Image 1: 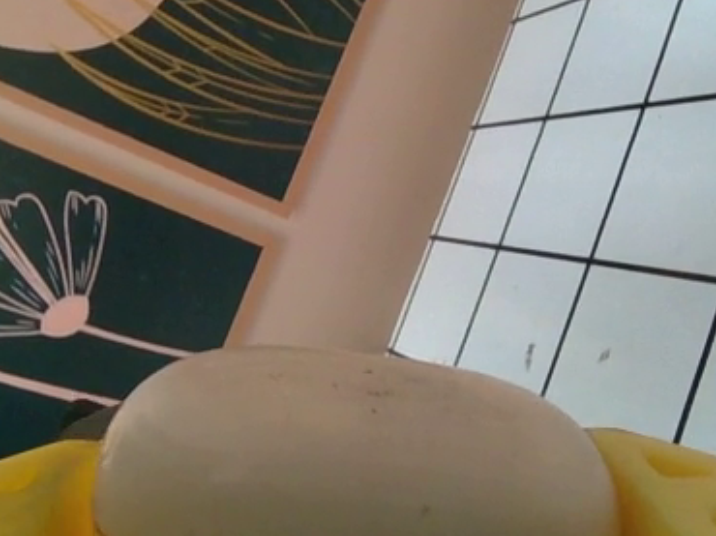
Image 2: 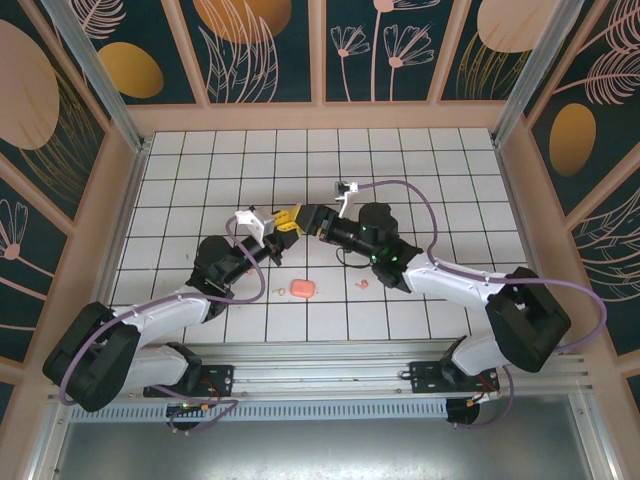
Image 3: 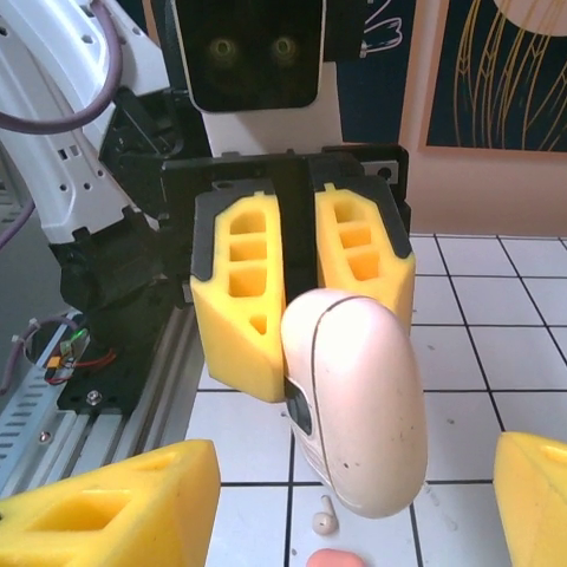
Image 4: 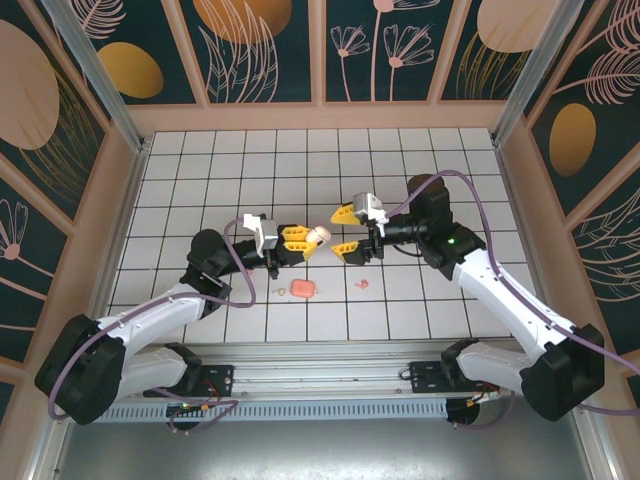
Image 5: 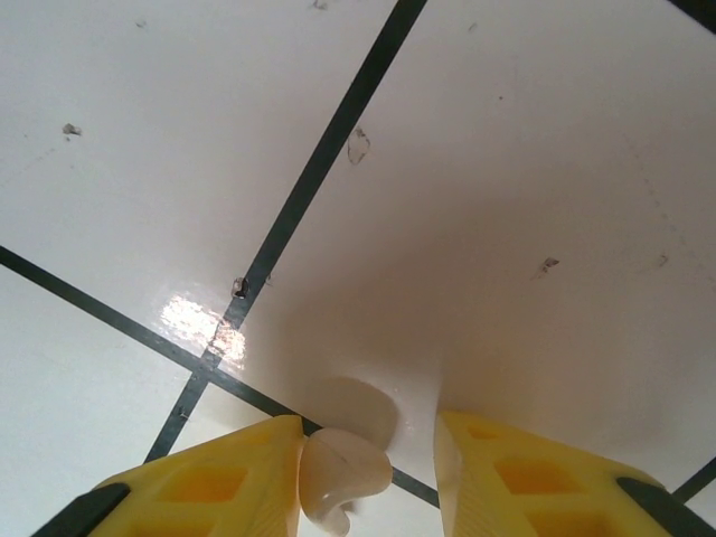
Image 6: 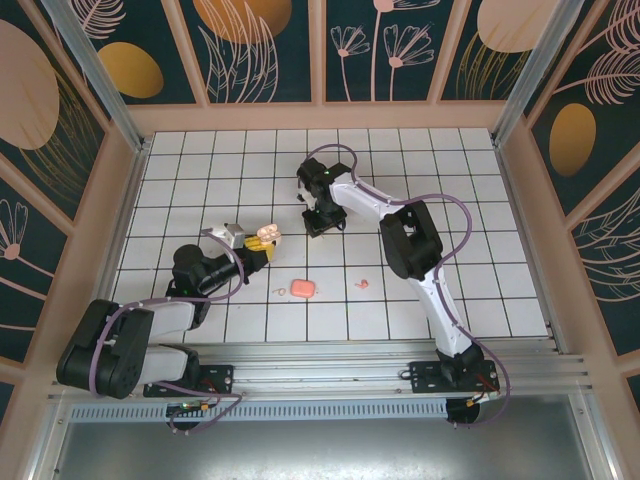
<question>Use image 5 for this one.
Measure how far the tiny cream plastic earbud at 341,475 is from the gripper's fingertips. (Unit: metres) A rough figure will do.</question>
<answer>0.01 m</answer>
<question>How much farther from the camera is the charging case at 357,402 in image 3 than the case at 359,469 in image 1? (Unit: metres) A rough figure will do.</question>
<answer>0.03 m</answer>
